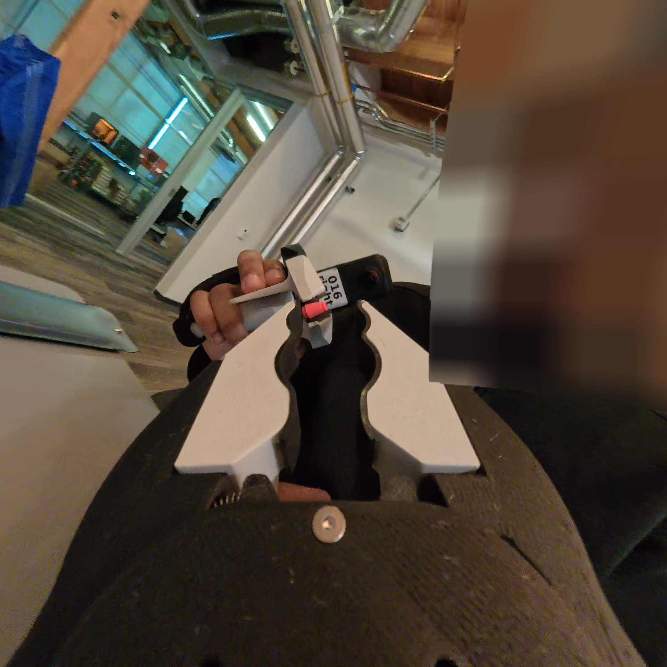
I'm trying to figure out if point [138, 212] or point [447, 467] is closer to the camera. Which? Point [447, 467].
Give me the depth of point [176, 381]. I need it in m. Approx. 1.77 meters.
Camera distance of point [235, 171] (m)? Approx. 4.42 meters.
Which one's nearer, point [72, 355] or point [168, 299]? Point [72, 355].
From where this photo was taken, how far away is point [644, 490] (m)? Approx. 0.23 meters.
